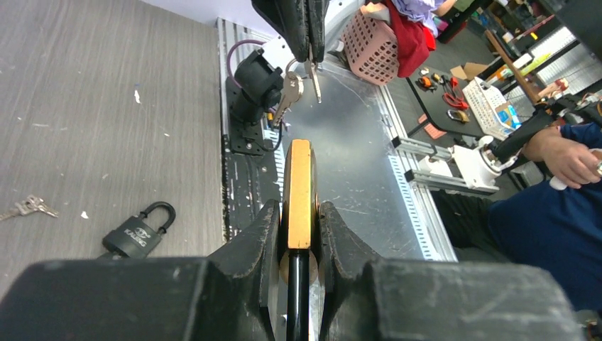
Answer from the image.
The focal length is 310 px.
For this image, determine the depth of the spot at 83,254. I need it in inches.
15.2 inches
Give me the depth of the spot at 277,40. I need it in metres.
0.530 metres
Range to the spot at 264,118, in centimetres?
68.3 centimetres
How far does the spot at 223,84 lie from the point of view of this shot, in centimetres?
66.4 centimetres
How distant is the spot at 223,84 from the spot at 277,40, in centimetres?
18.9 centimetres
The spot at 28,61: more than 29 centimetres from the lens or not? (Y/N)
Y
